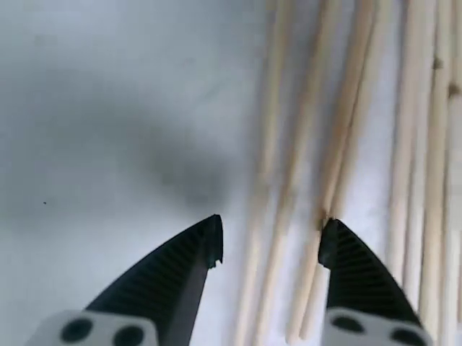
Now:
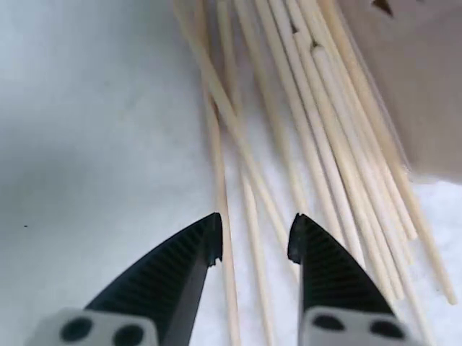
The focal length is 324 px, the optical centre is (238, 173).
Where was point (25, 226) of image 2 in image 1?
[47, 201]
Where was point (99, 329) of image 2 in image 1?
on the gripper
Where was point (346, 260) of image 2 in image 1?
on the gripper
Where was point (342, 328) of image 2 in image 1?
on the gripper
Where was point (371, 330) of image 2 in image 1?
on the gripper
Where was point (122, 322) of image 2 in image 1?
on the gripper
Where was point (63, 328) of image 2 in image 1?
on the gripper
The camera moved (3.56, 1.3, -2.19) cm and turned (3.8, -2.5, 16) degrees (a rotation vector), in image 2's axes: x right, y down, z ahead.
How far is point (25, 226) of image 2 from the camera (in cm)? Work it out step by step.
In image 1: (47, 201)
Lens distortion: small
With the camera's turn undone = (47, 201) rotated by (-3.8, 2.5, -16) degrees = (81, 271)
Shift in x = 81 − 25 = 56 px
Pixels from centre = 81 − 238 = -157 px
Depth = (focal length × move right − pixels from centre × move ahead) / shift = (324 × 3.56 − (-157) × (-2.19)) / 56 = (1153.44 − 343.83) / 56 = 809.61 / 56 = 14.5 cm
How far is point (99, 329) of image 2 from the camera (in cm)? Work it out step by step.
In image 1: it moves with the camera, so can't triangulate
Depth by eye ≈ 7.1 cm
